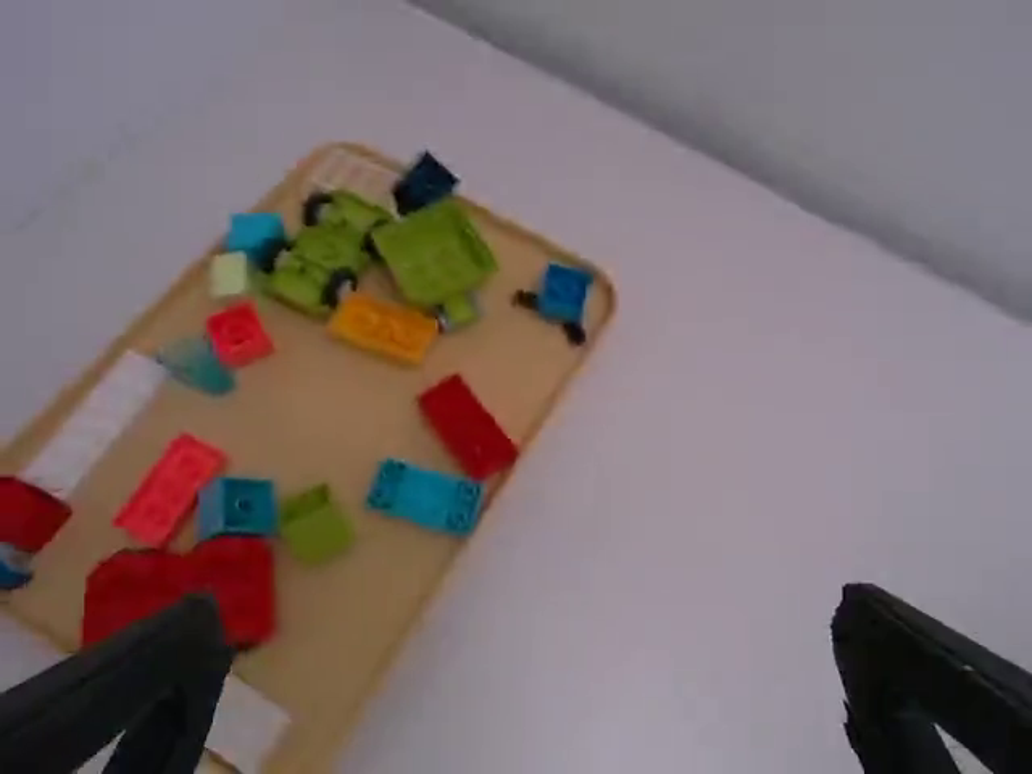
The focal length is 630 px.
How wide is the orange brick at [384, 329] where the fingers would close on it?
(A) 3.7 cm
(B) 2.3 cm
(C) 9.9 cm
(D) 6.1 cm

A

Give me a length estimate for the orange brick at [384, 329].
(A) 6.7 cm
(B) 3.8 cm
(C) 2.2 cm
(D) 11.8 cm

A

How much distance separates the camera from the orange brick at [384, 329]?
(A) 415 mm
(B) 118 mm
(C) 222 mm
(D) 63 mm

A

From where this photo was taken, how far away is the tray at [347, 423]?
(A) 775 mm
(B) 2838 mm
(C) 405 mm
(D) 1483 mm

C

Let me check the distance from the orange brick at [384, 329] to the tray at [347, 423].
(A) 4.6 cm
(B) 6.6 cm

B

